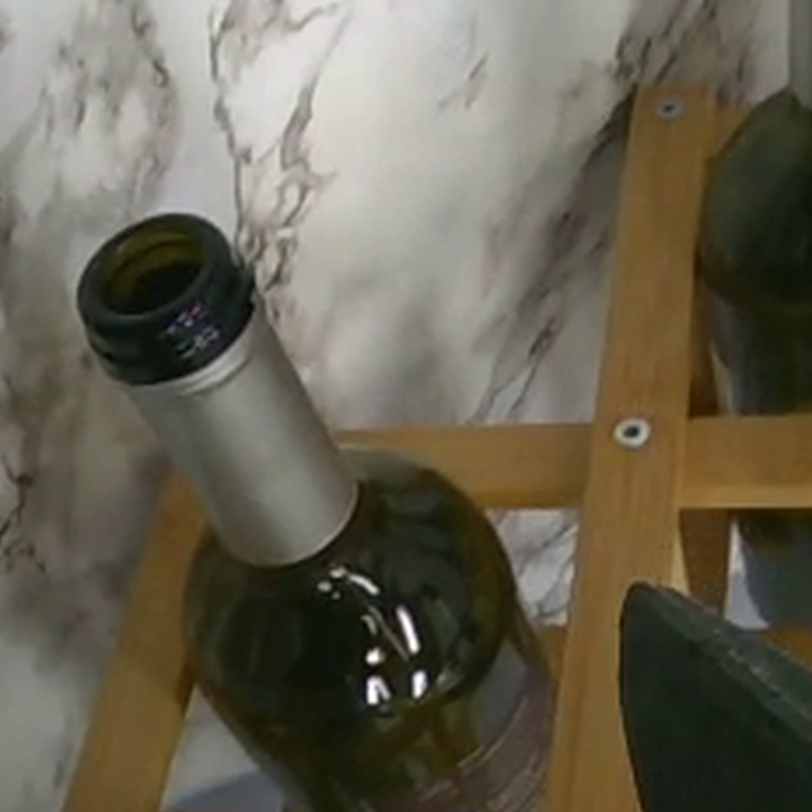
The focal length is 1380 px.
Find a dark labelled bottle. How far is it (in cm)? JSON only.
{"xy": [362, 635], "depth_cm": 27.6}
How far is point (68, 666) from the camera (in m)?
0.393
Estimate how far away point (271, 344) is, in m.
0.231
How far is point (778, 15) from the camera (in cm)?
38.7
